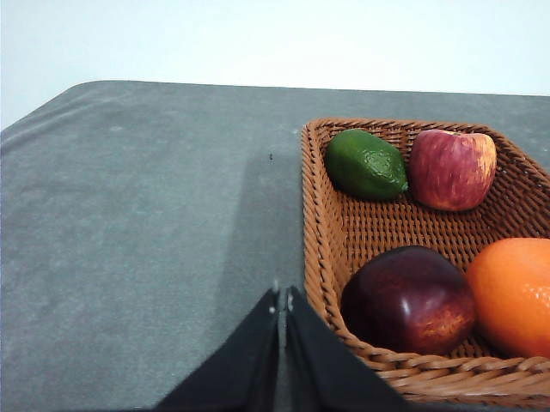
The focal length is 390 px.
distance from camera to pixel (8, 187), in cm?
39.4cm
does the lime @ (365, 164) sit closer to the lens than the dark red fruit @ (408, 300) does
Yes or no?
no
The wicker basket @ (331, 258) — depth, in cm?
22.8cm
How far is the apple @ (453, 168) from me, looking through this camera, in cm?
32.1cm
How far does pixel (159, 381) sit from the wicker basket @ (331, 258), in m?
0.121m
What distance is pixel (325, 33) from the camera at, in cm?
65.3cm
